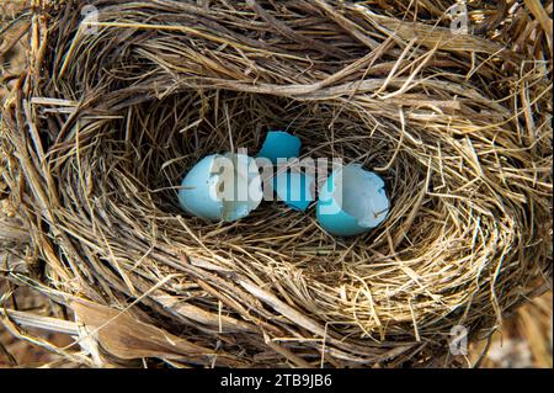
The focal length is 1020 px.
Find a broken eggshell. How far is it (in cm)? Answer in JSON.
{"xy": [222, 187], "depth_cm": 29.0}
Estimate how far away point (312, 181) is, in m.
0.307
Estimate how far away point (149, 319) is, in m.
0.270
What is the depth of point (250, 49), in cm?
28.4
